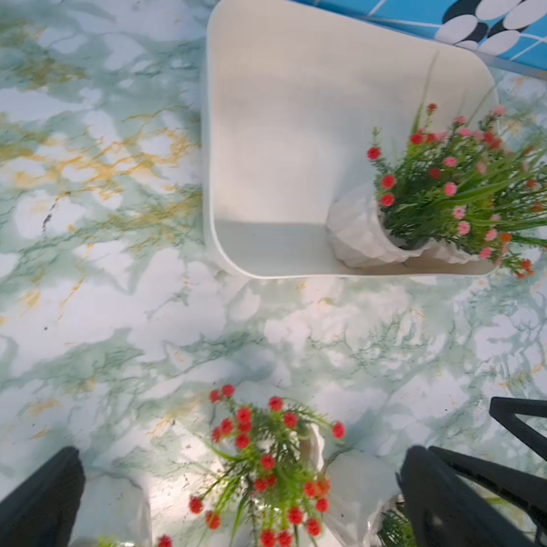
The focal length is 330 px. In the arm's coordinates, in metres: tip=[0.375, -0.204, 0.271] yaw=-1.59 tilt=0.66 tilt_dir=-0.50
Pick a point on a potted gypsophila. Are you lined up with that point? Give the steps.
Potted gypsophila: pixel (267, 488)
Where the gripper would land if lowered vertically: (148, 359)
Gap right in the picture ~ 0.067 m
Gap up in the picture ~ -0.069 m
Picture right, in the arm's axes = (cos(yaw), sin(yaw)) = (cos(-1.59), sin(-1.59)) = (-0.019, -1.000)
Picture up, in the arm's axes = (-sin(yaw), cos(yaw)) = (1.000, -0.019)
Move = gap right * picture right + gap up * picture up = 0.067 * (-0.019, -1.000) + (-0.069) * (1.000, -0.019) = (-0.070, -0.066) m
Goal = tip + move = (0.375, -0.204) + (-0.070, -0.066) = (0.305, -0.270) m
Length of the move = sqrt((-0.070)**2 + (-0.066)**2) = 0.096 m
Lined up (within 0.02 m)? 0.096 >= 0.02, so no
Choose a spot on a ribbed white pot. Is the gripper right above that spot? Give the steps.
Ribbed white pot: pixel (363, 244)
Where the gripper would land if lowered vertically: (148, 359)
Gap right in the picture ~ 0.212 m
Gap up in the picture ~ 0.111 m
Picture right, in the arm's axes = (cos(yaw), sin(yaw)) = (cos(-1.59), sin(-1.59)) = (-0.019, -1.000)
Picture up, in the arm's axes = (-sin(yaw), cos(yaw)) = (1.000, -0.019)
Move = gap right * picture right + gap up * picture up = 0.212 * (-0.019, -1.000) + 0.111 * (1.000, -0.019) = (0.107, -0.214) m
Goal = tip + move = (0.375, -0.204) + (0.107, -0.214) = (0.482, -0.418) m
Length of the move = sqrt(0.107**2 + (-0.214)**2) = 0.239 m
Lined up (within 0.02 m)? 0.239 >= 0.02, so no
